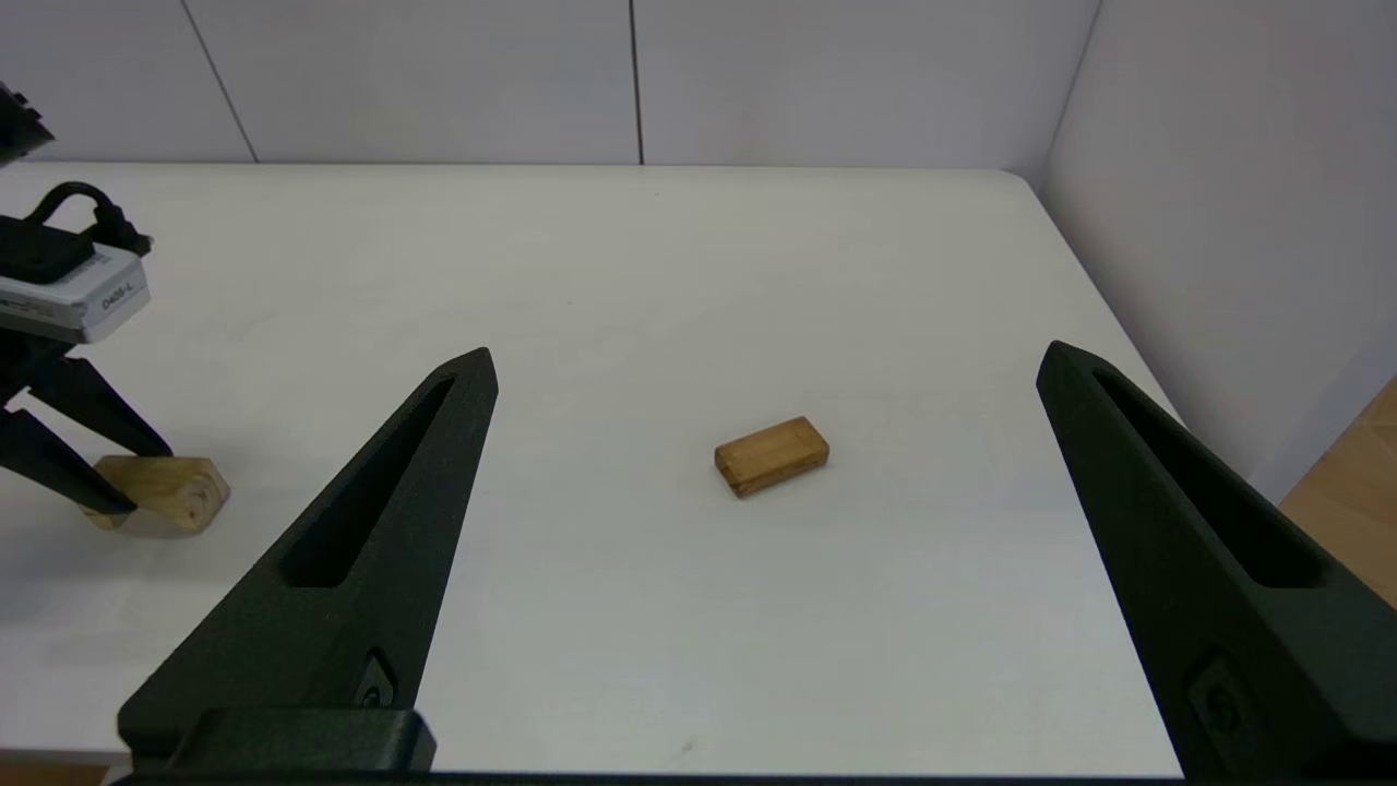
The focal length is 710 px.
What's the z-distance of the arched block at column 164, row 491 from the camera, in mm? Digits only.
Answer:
363
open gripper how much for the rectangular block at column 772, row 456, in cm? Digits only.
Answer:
3.2
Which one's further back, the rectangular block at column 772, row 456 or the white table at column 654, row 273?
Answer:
white table
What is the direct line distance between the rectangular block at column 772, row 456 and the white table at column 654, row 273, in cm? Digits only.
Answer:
24.1
